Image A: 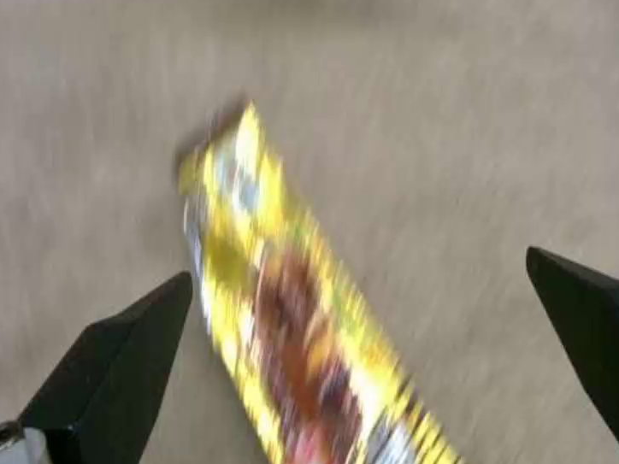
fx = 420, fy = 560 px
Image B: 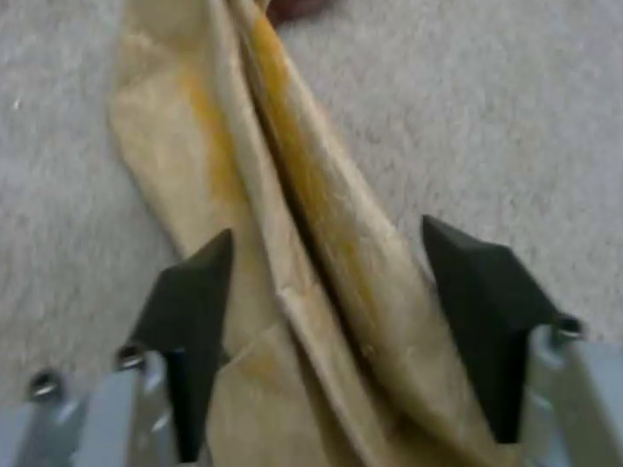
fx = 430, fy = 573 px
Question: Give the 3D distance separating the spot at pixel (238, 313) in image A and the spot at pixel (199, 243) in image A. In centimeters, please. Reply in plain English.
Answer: The segment joining the spot at pixel (238, 313) in image A and the spot at pixel (199, 243) in image A has a length of 3.9 cm.

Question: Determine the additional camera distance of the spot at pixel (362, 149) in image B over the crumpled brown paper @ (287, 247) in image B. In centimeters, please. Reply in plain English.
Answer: With the crumpled brown paper @ (287, 247) in image B set to zero depth, the spot at pixel (362, 149) in image B sits at 6.5 cm.

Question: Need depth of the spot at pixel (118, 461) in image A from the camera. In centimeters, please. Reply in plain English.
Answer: The depth of the spot at pixel (118, 461) in image A is 8.2 cm.

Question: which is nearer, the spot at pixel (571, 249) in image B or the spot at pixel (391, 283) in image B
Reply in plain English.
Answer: For the spot at pixel (571, 249) in image B versus the spot at pixel (391, 283) in image B, closer to the camera is the spot at pixel (391, 283) in image B.

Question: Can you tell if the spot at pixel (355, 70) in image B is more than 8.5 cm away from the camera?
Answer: yes

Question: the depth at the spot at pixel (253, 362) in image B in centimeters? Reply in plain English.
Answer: The spot at pixel (253, 362) in image B appears at a camera distance of 12.3 cm.

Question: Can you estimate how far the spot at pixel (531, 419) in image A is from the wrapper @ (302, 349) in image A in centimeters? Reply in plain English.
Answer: The distance from the wrapper @ (302, 349) in image A to the spot at pixel (531, 419) in image A is 14.4 cm.

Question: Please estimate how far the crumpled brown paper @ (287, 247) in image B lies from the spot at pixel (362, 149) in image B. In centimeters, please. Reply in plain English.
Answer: Going straight from the crumpled brown paper @ (287, 247) in image B to the spot at pixel (362, 149) in image B covers 7.6 cm.

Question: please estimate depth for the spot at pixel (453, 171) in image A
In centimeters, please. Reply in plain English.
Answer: Measured from the camera, the spot at pixel (453, 171) in image A is 33.1 cm away.

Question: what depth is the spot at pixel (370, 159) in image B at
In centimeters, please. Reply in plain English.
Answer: The spot at pixel (370, 159) in image B lies at roughly 18.4 cm from the camera.

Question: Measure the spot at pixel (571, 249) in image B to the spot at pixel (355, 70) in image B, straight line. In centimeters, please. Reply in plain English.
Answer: Going straight from the spot at pixel (571, 249) in image B to the spot at pixel (355, 70) in image B covers 11.9 cm.

